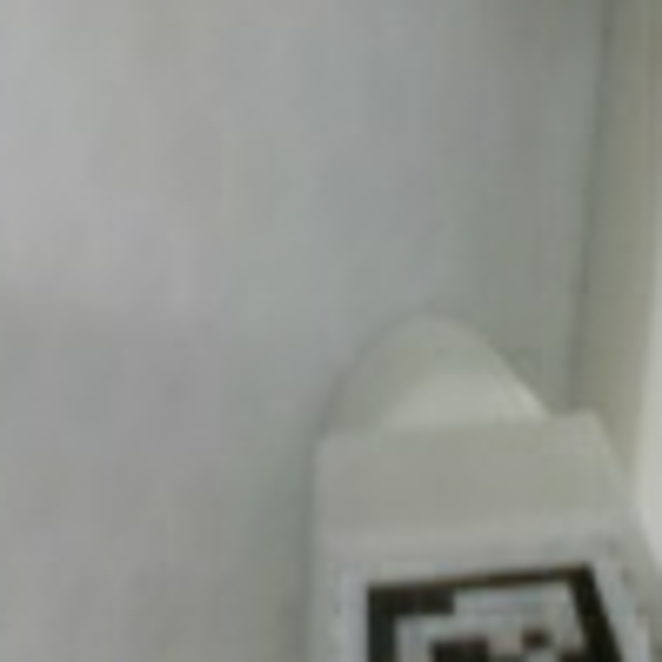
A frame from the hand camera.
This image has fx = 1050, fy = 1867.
**The spot at pixel <591, 377> is how far from the camera?
(A) 8.4cm (B) 36.5cm (C) 22.4cm (D) 13.7cm**
(D)

**Is the spot at pixel <43, 324> more than 5.6cm from where the picture was taken?
(A) Yes (B) No**
(A)

**The spot at pixel <591, 377> to the spot at pixel <43, 324>, how far?
(A) 7.1cm (B) 4.9cm (C) 3.3cm**
(A)

**What's the spatial distance between the spot at pixel <351, 324> and the spot at pixel <237, 371>? Use centimetres.**
1.5cm

**Camera distance of the spot at pixel <83, 591>?
(A) 1.8cm (B) 3.6cm (C) 7.2cm (D) 14.3cm**
(D)

**Compute the depth of the spot at pixel <351, 324> in camera coordinates.
(A) 124.2cm (B) 29.3cm (C) 14.3cm (D) 60.4cm**
(C)

